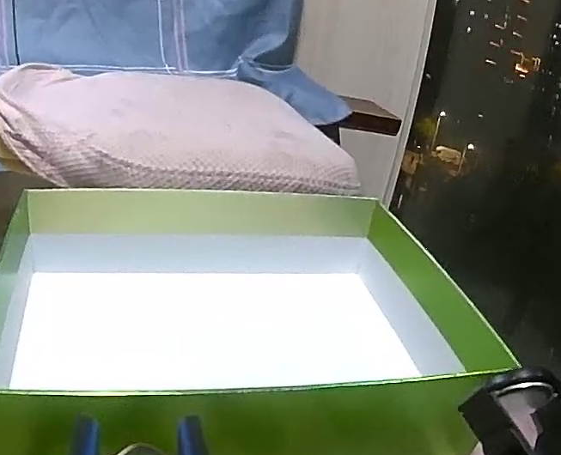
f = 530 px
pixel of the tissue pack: Not found.
depth of the pink cushion at pixel (168, 139): 463 millimeters.
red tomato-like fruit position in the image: Red tomato-like fruit not found.
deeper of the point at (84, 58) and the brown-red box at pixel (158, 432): Not in this picture.
